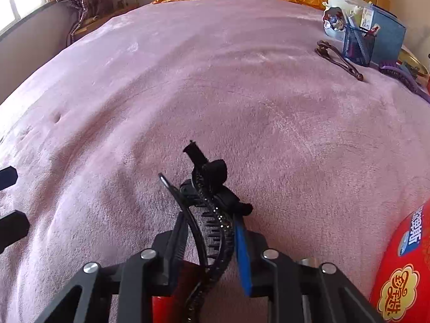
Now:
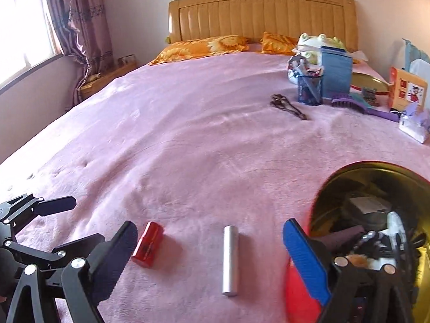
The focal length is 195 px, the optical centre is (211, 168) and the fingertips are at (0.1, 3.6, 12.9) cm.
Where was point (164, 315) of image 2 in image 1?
out of view
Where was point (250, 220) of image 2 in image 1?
[331, 239]
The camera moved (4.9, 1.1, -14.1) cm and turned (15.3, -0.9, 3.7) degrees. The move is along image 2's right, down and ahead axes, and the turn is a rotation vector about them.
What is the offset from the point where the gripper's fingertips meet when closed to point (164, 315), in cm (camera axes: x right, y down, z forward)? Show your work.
In image 1: out of view, so can't triangulate
Depth ≈ 15.1 cm
Right of the camera ≈ -4.8 cm
Down from the camera ≈ 14.8 cm
Offset = (right, down, depth) − fingertips = (-4.8, 14.8, 15.1) − (0.1, 3.6, 12.9) = (-4.9, 11.2, 2.2) cm
Would closing now pinch that exact spot? no
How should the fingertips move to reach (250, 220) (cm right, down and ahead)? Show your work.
In image 1: (331, 239)
Lens distortion: too large to triangulate
Depth ≈ 24.3 cm
Right of the camera ≈ 5.0 cm
Down from the camera ≈ 6.8 cm
Offset = (right, down, depth) − fingertips = (5.0, 6.8, 24.3) − (0.1, 3.6, 12.9) = (4.9, 3.2, 11.4) cm
Would closing now pinch that exact spot? no
